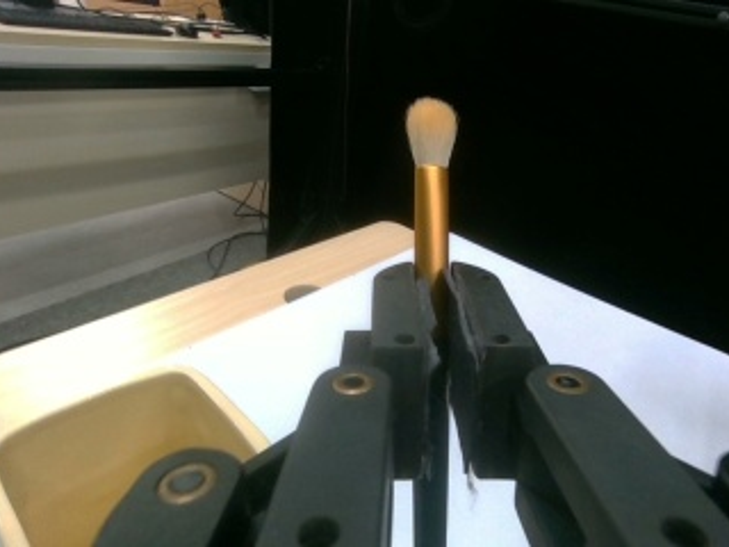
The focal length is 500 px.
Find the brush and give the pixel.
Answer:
(431, 192)

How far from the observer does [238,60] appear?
1.572m

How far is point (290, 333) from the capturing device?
0.435m

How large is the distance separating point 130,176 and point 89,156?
0.137 meters

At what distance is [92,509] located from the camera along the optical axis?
0.218m

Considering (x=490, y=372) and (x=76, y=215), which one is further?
(x=76, y=215)

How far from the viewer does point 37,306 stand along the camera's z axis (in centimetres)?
150.3

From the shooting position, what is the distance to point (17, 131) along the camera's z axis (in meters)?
1.233

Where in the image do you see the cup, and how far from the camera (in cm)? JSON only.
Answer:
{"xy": [74, 445], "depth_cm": 20.1}

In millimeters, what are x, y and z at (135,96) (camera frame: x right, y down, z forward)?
(-648, -501, 1424)

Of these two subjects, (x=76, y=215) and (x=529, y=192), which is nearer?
(x=529, y=192)

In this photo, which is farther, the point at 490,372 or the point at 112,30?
the point at 112,30

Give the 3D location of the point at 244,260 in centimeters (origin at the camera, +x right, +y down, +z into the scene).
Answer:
(-45.9, -4.8, 193.0)

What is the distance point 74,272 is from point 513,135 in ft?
4.603

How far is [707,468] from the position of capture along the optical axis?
1.184ft

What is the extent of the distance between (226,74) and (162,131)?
0.479 metres

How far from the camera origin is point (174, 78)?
3.476 ft

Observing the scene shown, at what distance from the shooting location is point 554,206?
4.040ft

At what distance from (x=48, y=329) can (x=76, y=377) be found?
125.6 cm
